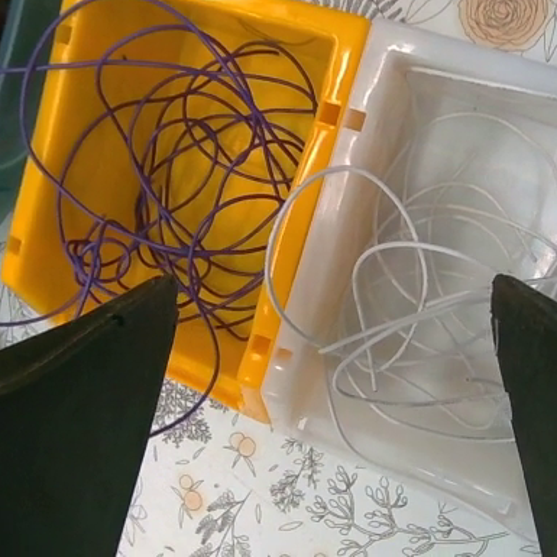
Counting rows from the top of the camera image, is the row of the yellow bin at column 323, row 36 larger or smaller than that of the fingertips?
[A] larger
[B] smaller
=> B
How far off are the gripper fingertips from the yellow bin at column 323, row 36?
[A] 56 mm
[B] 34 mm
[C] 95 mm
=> C
